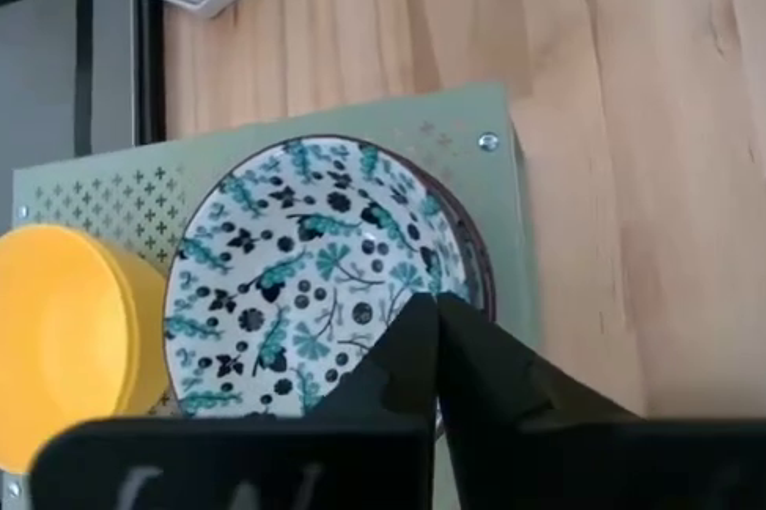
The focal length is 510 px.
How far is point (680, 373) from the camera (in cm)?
33.8
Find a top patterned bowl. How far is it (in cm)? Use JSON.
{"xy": [318, 240], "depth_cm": 21.4}
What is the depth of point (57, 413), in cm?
27.8
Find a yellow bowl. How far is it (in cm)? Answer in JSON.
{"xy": [52, 343], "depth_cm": 29.1}
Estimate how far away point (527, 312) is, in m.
0.225
